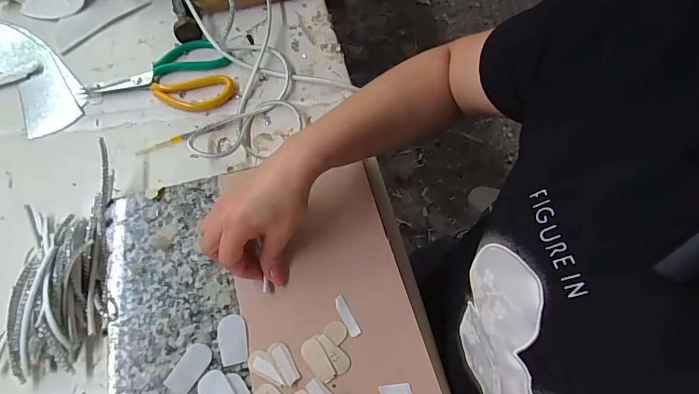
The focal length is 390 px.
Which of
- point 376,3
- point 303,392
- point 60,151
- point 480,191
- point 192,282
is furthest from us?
point 376,3

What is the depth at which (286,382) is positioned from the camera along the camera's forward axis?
34.3cm

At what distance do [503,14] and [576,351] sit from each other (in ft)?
5.951

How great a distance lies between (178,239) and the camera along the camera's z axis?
40.5cm

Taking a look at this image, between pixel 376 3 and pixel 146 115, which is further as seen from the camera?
pixel 376 3

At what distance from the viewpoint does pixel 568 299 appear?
22.1cm

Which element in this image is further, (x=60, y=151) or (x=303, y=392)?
(x=60, y=151)

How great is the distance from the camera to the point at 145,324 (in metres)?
0.368

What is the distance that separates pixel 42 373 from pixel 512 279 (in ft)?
1.386

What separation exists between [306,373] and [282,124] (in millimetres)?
293

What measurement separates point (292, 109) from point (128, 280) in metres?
0.265

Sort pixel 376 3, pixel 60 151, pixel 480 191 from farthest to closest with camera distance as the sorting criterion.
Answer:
pixel 376 3
pixel 480 191
pixel 60 151

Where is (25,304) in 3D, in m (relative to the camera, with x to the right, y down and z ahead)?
(-0.296, 0.098, 0.362)

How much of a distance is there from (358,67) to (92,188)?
1.201 m

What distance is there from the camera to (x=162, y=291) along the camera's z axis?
0.382 metres

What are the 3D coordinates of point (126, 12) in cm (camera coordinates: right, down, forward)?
(-32.2, -26.6, 57.2)

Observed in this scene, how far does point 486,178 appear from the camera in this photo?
4.329ft

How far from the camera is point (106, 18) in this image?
56.5 cm

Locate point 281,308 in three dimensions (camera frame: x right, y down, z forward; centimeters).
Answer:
(-6.4, 10.5, 37.2)

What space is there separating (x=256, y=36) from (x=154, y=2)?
17.0cm

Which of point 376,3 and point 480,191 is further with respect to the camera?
point 376,3

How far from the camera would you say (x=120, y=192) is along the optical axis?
0.455 m

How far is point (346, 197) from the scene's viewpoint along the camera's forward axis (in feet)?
1.355
